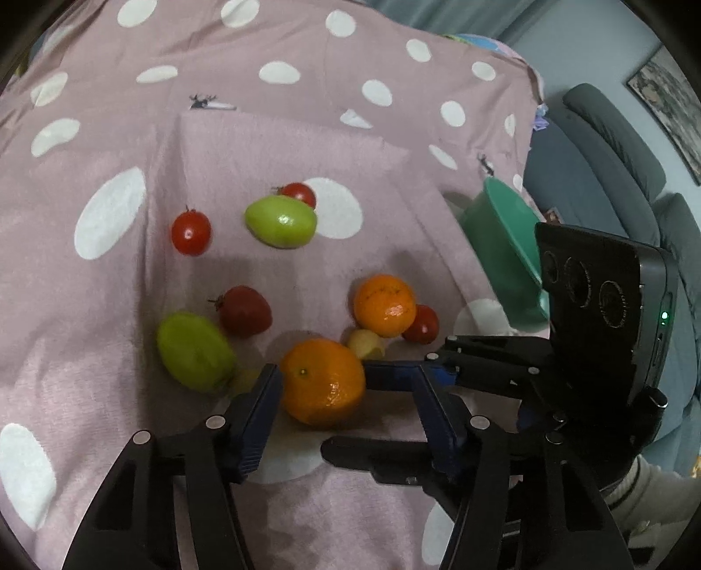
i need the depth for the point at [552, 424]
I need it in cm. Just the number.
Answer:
8.1
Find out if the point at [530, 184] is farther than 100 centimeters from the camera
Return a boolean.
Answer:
false
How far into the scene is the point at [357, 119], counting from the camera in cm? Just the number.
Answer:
30.5
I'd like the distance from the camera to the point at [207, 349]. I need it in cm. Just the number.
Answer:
11.1
